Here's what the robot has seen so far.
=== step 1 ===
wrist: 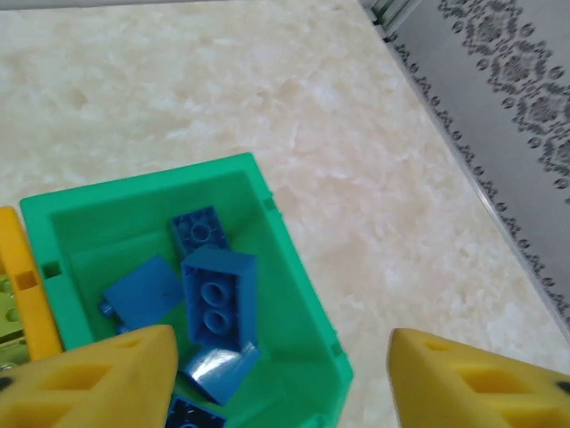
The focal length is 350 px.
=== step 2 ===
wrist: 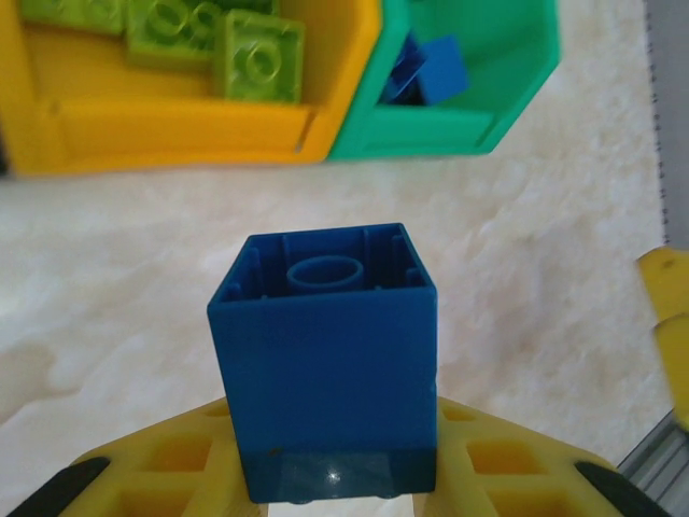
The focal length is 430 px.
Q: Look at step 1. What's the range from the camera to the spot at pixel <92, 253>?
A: Looks like 22.3 cm.
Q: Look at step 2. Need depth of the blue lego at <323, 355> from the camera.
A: It's 6.6 cm away.
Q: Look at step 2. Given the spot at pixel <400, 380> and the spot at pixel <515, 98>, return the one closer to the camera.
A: That's the spot at pixel <400, 380>.
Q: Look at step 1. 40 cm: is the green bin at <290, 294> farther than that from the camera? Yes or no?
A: no
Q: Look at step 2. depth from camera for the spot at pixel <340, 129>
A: 18.9 cm or so.
